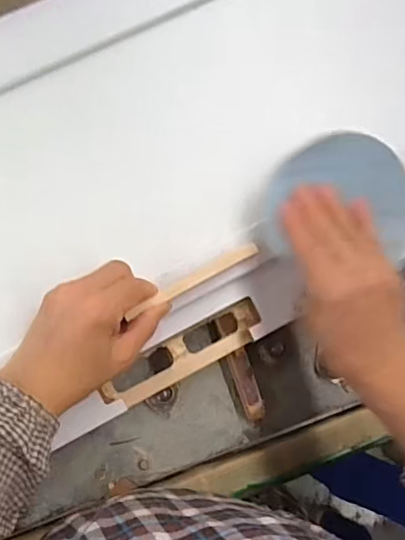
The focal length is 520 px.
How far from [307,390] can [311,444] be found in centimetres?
5.2

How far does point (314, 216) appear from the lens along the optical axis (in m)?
0.396

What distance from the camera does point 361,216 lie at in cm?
40.1

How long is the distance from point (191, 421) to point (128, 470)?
0.071 meters

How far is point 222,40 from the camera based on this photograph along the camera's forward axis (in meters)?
0.467

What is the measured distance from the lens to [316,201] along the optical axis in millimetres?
405

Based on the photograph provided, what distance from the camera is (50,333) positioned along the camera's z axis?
328 millimetres

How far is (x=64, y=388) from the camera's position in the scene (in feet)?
1.081

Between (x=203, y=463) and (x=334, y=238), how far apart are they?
8.94 inches

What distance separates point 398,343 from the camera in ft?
1.198

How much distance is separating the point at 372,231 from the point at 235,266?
10.2 cm

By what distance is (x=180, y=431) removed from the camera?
444 mm

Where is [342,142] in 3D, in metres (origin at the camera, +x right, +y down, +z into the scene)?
(0.101, -0.084, 0.415)

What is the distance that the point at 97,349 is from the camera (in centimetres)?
33.1

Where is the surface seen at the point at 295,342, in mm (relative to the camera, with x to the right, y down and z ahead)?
(84, 71, 471)

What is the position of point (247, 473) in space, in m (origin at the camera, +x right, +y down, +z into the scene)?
(0.042, 0.191, 0.452)
